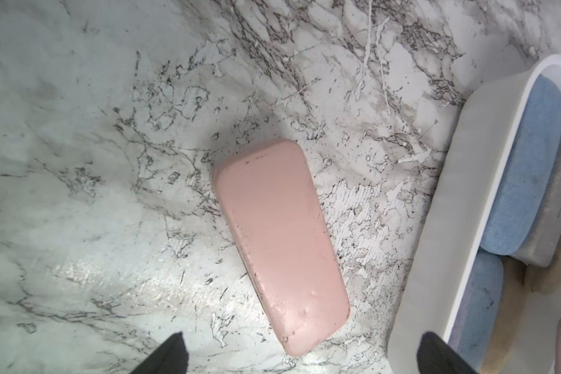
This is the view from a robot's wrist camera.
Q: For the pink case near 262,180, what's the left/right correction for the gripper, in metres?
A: 0.023 metres left.
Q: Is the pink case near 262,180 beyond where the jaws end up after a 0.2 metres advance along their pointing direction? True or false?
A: False.
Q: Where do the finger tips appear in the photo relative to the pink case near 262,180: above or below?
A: Below.
